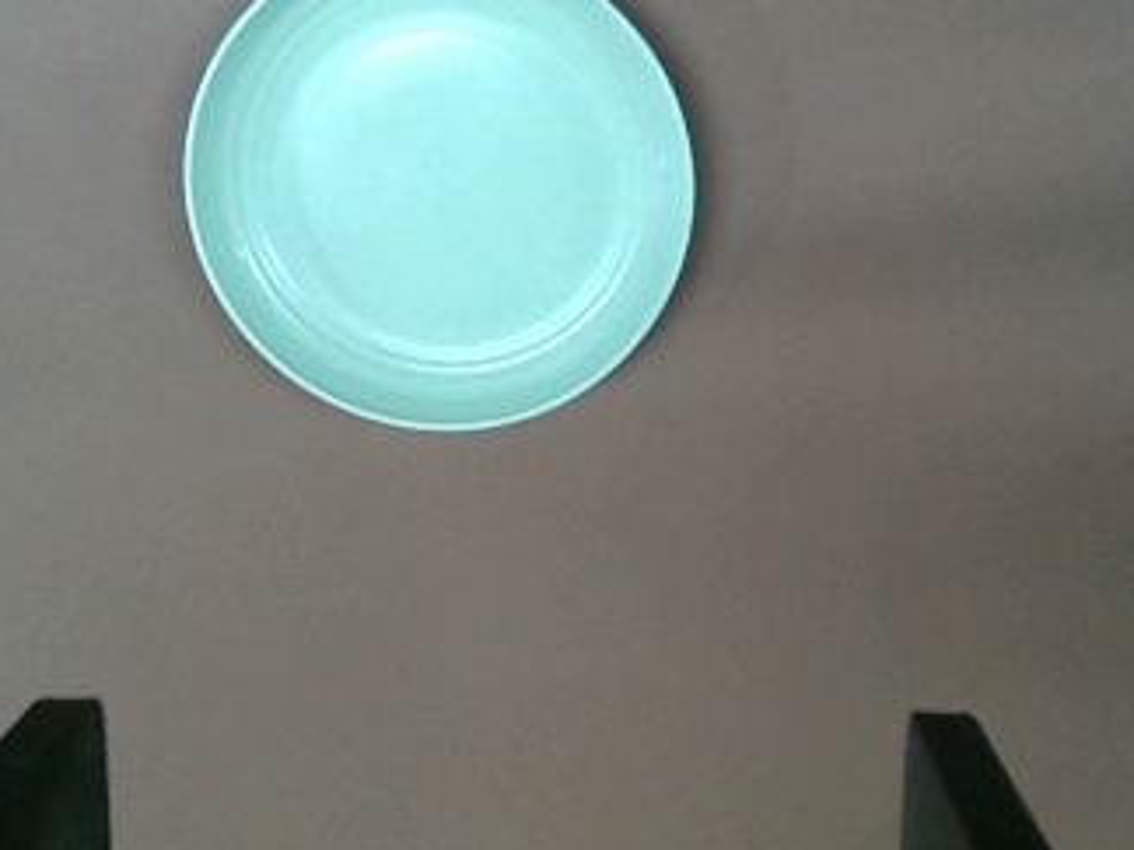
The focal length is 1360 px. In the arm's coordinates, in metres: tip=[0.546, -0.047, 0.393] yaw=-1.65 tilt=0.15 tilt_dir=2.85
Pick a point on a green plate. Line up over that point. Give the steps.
Green plate: pixel (439, 183)
Going straight down, the gripper lands at: (600, 190)
Offset right in the image ≈ -0.065 m
Offset up in the image ≈ 0.003 m
Image right, in the arm's axes = (cos(yaw), sin(yaw)) = (cos(-1.65), sin(-1.65)) = (-0.079, -0.997)
Image up, in the arm's axes = (-sin(yaw), cos(yaw)) = (0.997, -0.079)
Move = offset right * image right + offset up * image up = -0.065 * (-0.079, -0.997) + 0.003 * (0.997, -0.079) = (0.008, 0.065) m
Target = tip + move = (0.546, -0.047) + (0.008, 0.065) = (0.554, 0.018) m
Length of the move = sqrt(0.008^2 + 0.065^2) = 0.065 m
Lined up to begin with (within 0.02 m)? 0.065 >= 0.02, so no
